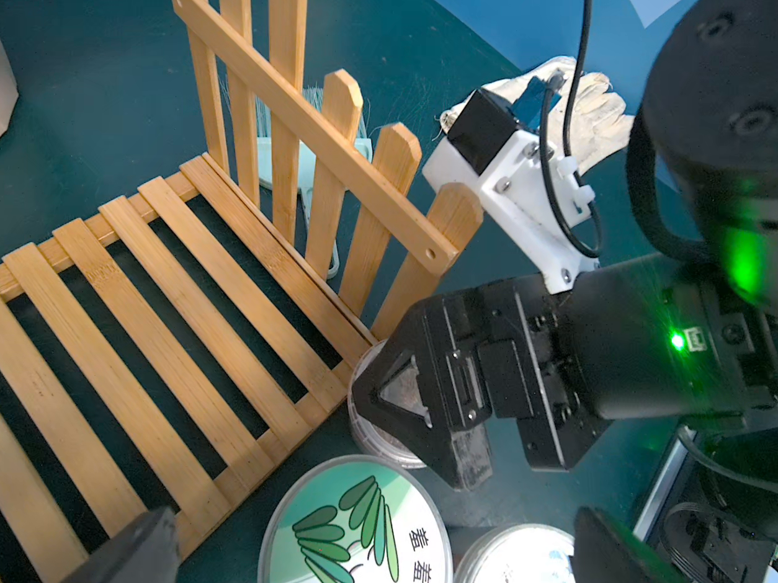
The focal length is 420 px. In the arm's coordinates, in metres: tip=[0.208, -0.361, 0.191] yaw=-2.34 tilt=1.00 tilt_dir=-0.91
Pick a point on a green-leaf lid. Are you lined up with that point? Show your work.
Green-leaf lid: pixel (352, 542)
Spot straight below the gripper: (326, 525)
Gap right in the picture ≈ 0.011 m
Gap up in the picture ≈ -0.006 m
Picture right, in the arm's axes = (cos(yaw), sin(yaw)) = (cos(-2.34), sin(-2.34)) = (-0.696, -0.718)
Picture up, in the arm's axes = (-sin(yaw), cos(yaw)) = (0.718, -0.696)
Move = gap right · picture right + gap up · picture up = 0.011 · (-0.696, -0.718) + (-0.006) · (0.718, -0.696) = (-0.012, -0.004) m
Goal = tip + move = (0.208, -0.361) + (-0.012, -0.004) = (0.196, -0.365) m
Length of the move = √((-0.012)² + (-0.004)²) = 0.013 m
Lined up (within 0.02 m)? 0.013 < 0.02, so yes
